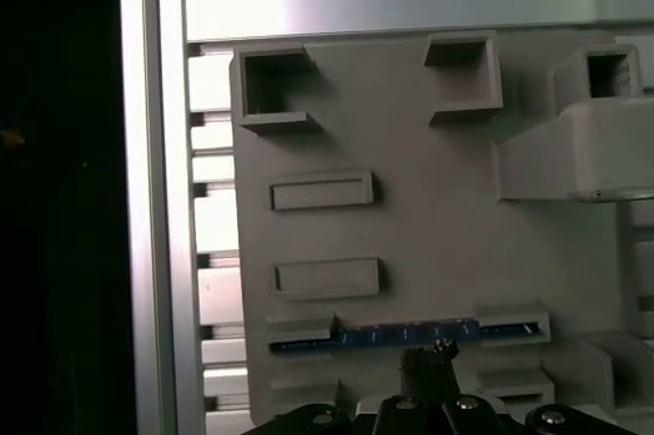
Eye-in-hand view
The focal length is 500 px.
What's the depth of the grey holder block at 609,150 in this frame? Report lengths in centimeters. Looks like 13.5 cm.
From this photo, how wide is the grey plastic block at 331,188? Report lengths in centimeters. Roughly 1.7 cm.
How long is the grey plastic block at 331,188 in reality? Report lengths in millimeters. Estimated 54 mm.
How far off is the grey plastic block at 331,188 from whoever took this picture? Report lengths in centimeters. Looks like 26.1 cm.
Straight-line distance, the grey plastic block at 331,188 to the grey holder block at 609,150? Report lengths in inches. ~6.2 in
